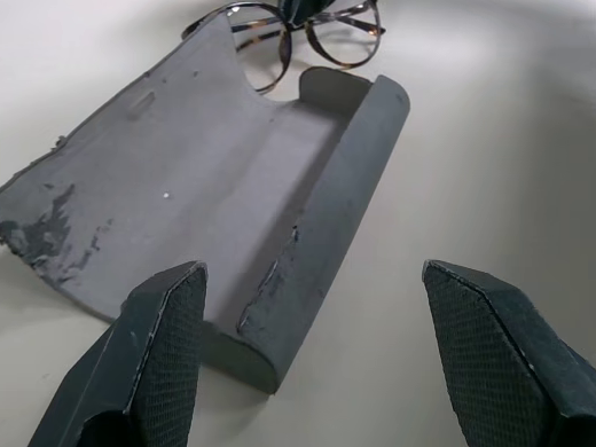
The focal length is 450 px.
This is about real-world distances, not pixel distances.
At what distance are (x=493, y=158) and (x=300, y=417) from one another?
15.5 cm

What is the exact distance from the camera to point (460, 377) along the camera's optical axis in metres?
0.086

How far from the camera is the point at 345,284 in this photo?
0.171 meters

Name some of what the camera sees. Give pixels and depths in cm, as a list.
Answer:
- case (217, 179): 21.1 cm

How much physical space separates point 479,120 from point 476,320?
187mm

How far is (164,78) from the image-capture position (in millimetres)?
198

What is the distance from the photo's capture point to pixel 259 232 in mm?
191

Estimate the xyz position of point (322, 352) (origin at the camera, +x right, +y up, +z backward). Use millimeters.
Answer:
(8, -43, -151)

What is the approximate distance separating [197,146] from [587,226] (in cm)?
17.6

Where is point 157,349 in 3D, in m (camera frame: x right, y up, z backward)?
(-0.022, -0.019, -0.068)

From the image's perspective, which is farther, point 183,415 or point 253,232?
point 253,232

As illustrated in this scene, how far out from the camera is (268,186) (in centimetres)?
20.9

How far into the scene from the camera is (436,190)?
0.206 m

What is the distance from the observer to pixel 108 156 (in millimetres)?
177

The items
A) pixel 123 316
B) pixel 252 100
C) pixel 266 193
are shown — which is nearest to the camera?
pixel 123 316

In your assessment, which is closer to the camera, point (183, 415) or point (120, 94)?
point (183, 415)

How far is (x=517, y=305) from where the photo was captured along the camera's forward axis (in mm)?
75

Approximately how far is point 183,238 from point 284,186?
5.3 centimetres
